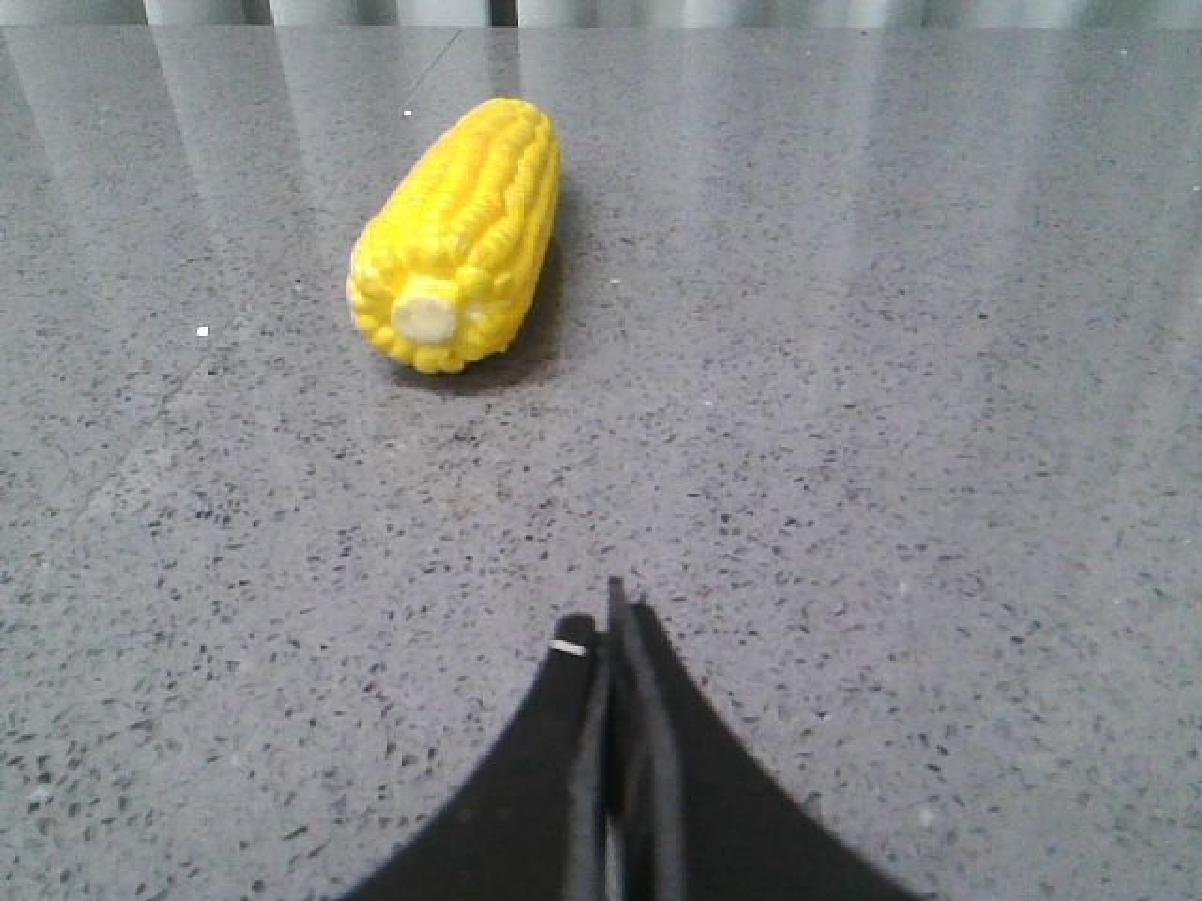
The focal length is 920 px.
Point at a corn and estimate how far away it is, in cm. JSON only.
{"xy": [447, 261], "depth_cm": 23.8}
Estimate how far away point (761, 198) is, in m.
0.381
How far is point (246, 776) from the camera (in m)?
0.160
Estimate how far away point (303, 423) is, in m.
0.248
